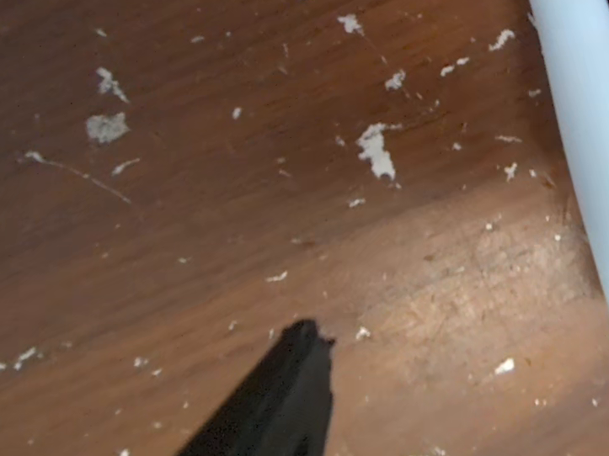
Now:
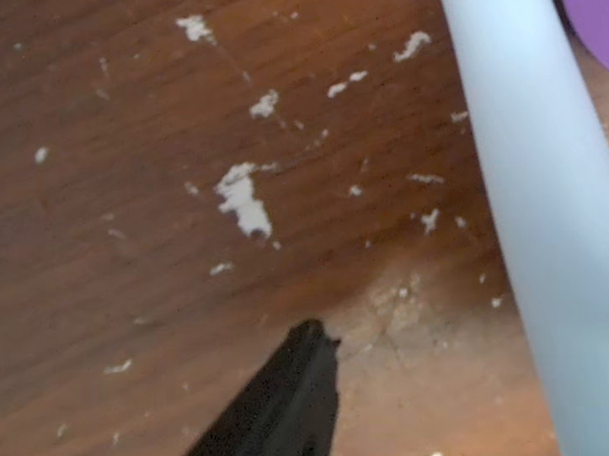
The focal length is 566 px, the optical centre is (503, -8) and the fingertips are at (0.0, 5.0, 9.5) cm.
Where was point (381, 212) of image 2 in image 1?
[475, 163]
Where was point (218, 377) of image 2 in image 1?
[347, 288]
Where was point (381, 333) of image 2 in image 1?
[472, 258]
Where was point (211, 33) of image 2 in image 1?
[361, 27]
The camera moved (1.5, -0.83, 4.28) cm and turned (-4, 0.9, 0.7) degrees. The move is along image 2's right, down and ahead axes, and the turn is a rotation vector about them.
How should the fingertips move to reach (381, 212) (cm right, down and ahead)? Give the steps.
Same point in image 1: (475, 163)
Lens distortion: small
Corrected for the turn = (475, 163) rotated by (4, -0.9, -0.7) degrees = (468, 121)
Disparity in y = 121 - 212 = -91 px
Pixels from centre = 121 - (-8) = 129 px
Depth = (focal length × move down - pixels from centre × move ahead) / disparity = (566 × (-0.83) - 129 × 4.28) / (-91) = (-469.78 - 552.12) / (-91) = -1021.9 / (-91) = 11.2 cm
Right of the camera ≈ -2.4 cm
Down from the camera ≈ 4.1 cm
Offset = (right, down, depth) - fingertips = (-2.4, 4.1, 11.2) - (0.0, 5.0, 9.5) = (-2.4, -0.9, 1.7) cm
Between the fingers? no
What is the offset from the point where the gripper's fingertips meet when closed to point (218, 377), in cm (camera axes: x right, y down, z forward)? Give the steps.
Same point in image 1: (347, 288)
Lens distortion: small
Corrected for the turn = (347, 288) rotated by (4, -0.9, -0.7) degrees = (346, 242)
Disparity in y = 242 - 377 = -135 px
Pixels from centre = 242 - (-8) = 250 px
Depth = (focal length × move down - pixels from centre × move ahead) / disparity = (566 × (-0.83) - 250 × 4.28) / (-135) = (-469.78 - 1070) / (-135) = -1539.78 / (-135) = 11.4 cm
Right of the camera ≈ -5.8 cm
Down from the camera ≈ 7.3 cm
Offset = (right, down, depth) - fingertips = (-5.8, 7.3, 11.4) - (0.0, 5.0, 9.5) = (-5.8, 2.3, 1.9) cm
Between the fingers? no
